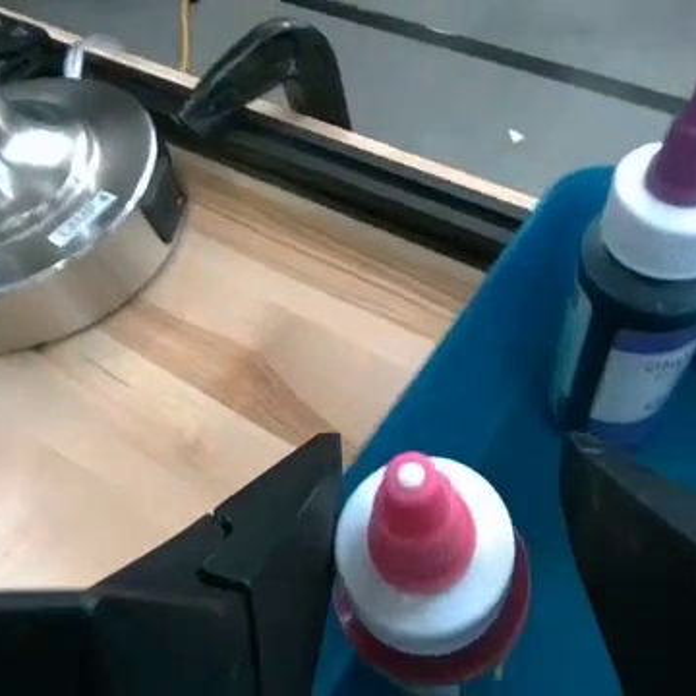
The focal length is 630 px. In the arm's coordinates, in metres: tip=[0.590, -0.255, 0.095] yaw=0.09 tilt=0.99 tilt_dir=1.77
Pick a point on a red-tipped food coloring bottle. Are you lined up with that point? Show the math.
Red-tipped food coloring bottle: pixel (426, 553)
Where the gripper would land if it went straight down: (483, 593)
Gap right in the image ≈ -0.004 m
Gap up in the image ≈ -0.023 m (measured parallel to the ground, though from here the point appears above the landing spot)
Image right, in the arm's axes = (cos(yaw), sin(yaw)) = (cos(0.09), sin(0.09)) = (0.996, 0.090)
Image up, in the arm's axes = (-sin(yaw), cos(yaw)) = (-0.090, 0.996)
Move = gap right * image right + gap up * image up = -0.004 * (0.996, 0.090) + (-0.023) * (-0.090, 0.996) = (-0.002, -0.023) m
New position = tip + move = (0.590, -0.255) + (-0.002, -0.023) = (0.588, -0.278) m
Length of the move = sqrt((-0.002)^2 + (-0.023)^2) = 0.023 m
Lined up (within 0.02 m)? 0.023 >= 0.02, so no
